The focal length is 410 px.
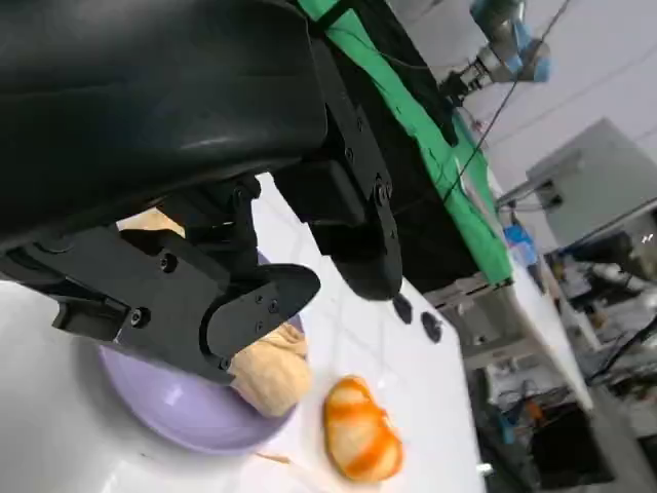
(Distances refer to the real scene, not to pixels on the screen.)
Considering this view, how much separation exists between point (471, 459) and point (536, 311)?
2.192 ft

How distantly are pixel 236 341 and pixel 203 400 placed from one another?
22.2 cm

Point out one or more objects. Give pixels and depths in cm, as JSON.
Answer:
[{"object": "towel", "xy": [270, 371], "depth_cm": 30.3}, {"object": "plate", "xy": [189, 417], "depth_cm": 28.7}]

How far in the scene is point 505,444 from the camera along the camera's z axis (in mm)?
1134

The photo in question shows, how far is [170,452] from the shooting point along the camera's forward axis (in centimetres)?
27.2

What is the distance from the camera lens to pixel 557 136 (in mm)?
1813

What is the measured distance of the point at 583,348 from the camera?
2.194 metres

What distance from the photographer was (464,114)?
161.4 centimetres

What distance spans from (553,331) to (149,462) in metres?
1.219

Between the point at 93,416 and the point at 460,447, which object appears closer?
the point at 93,416

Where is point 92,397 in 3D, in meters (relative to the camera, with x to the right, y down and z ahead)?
(-0.152, 0.095, 0.253)

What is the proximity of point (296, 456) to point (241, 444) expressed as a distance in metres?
0.079

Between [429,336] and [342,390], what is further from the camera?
[429,336]

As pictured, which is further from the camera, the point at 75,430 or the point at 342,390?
the point at 342,390

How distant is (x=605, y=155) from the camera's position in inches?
49.97

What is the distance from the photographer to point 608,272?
1.730 m

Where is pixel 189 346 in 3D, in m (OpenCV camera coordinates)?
(-0.034, 0.024, 0.096)

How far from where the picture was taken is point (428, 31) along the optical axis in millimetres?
1806
